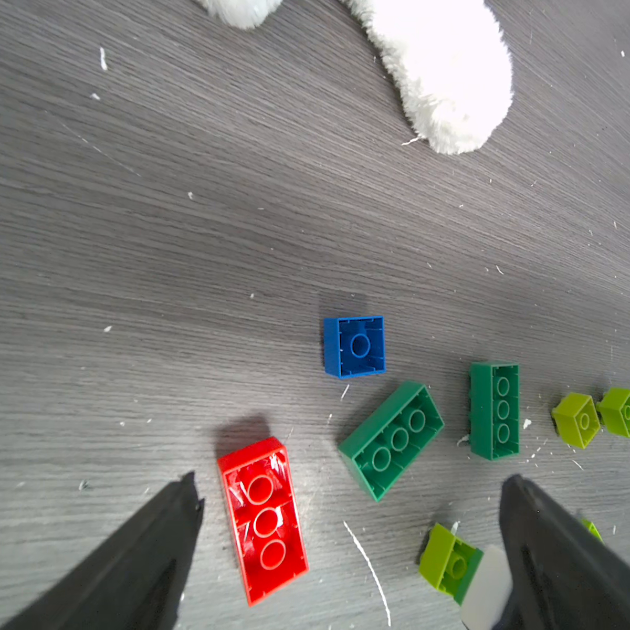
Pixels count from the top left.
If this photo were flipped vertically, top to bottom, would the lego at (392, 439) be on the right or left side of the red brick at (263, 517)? right
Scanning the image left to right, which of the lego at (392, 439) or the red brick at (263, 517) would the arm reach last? the lego
